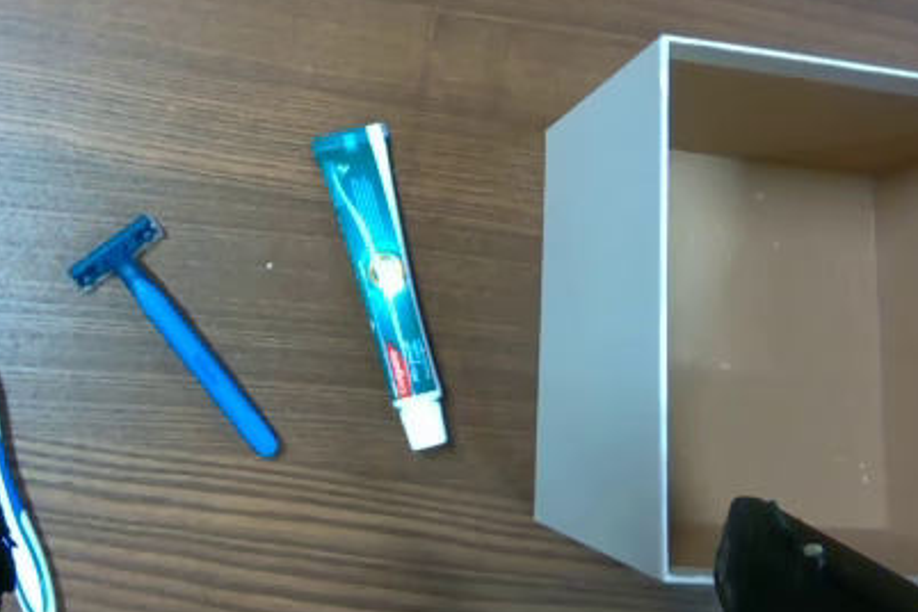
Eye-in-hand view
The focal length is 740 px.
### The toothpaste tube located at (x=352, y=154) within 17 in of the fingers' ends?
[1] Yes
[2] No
[1] Yes

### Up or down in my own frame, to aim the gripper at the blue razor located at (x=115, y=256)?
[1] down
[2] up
[1] down

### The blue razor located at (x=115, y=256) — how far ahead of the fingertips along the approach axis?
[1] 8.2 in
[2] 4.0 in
[1] 8.2 in

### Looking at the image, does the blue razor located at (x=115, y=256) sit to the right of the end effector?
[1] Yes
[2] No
[2] No

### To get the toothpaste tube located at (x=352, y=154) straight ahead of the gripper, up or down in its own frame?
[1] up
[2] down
[2] down

